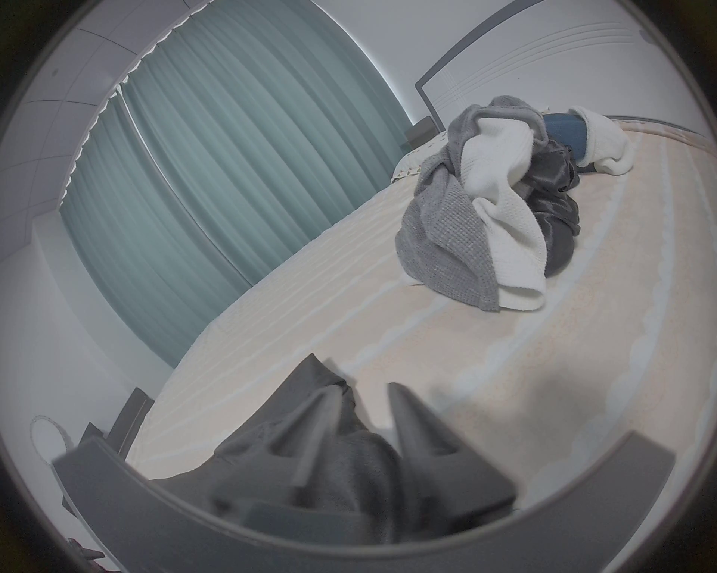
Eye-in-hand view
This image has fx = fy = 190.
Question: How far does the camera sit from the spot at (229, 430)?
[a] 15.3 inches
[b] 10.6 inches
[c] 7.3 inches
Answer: [c]

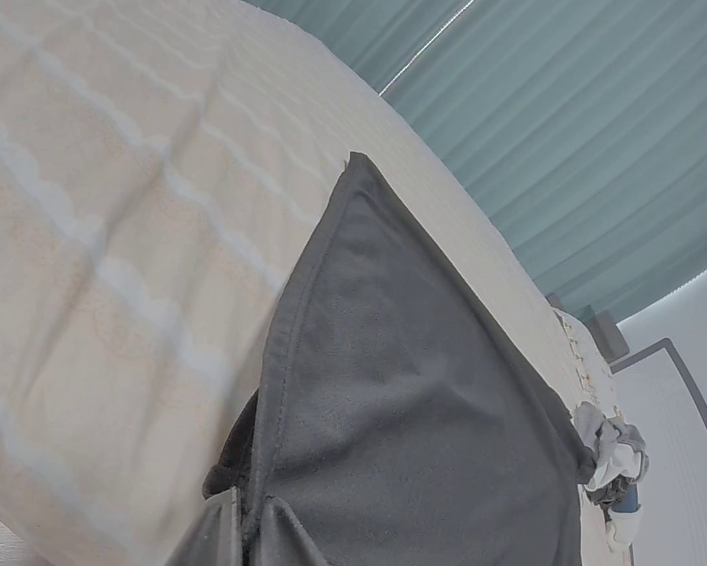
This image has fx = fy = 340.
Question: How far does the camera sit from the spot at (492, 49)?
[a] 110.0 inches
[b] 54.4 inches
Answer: [b]

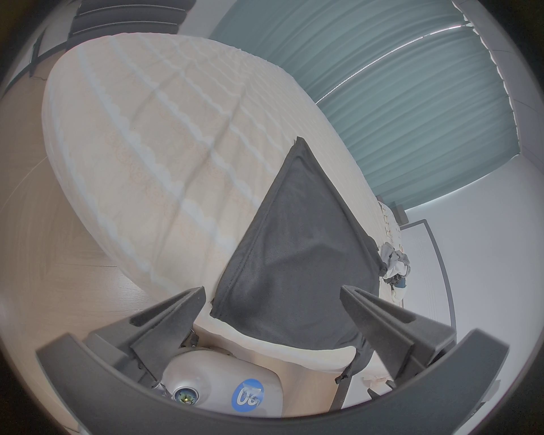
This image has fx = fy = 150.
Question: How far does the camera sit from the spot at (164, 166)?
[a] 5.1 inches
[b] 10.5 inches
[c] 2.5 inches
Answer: [a]

